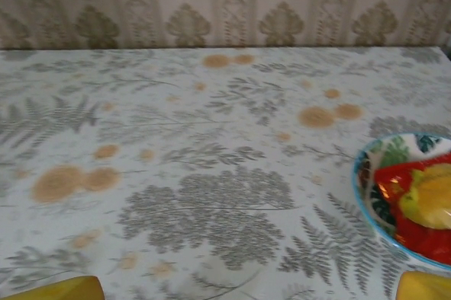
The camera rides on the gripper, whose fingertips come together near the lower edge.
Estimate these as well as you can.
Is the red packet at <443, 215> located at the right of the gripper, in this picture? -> Yes.
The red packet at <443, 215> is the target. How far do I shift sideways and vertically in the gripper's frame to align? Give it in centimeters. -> 13.0 cm to the right, 3.4 cm down.
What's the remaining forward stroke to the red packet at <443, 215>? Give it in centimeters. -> 9.5 cm.
